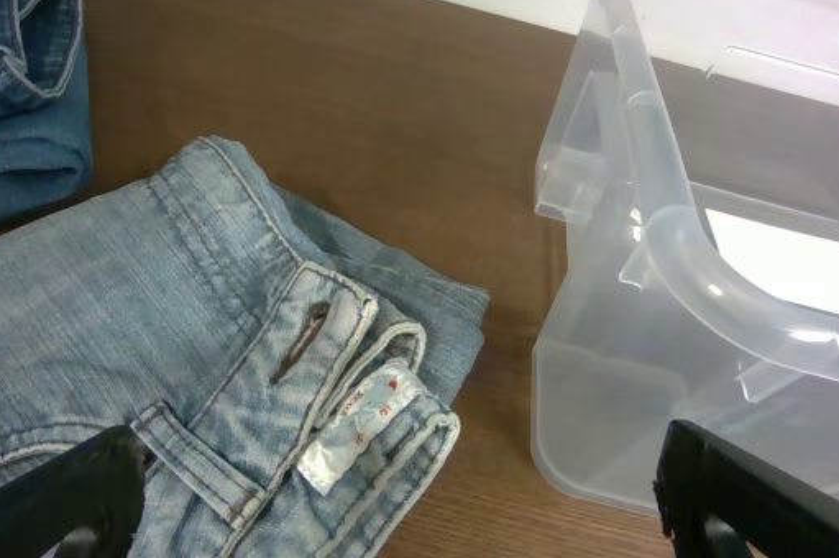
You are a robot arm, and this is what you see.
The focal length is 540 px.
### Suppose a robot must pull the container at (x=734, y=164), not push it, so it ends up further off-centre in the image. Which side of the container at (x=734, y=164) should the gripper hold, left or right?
right

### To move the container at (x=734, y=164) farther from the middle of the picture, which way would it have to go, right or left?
right

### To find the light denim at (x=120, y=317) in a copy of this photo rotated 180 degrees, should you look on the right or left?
right

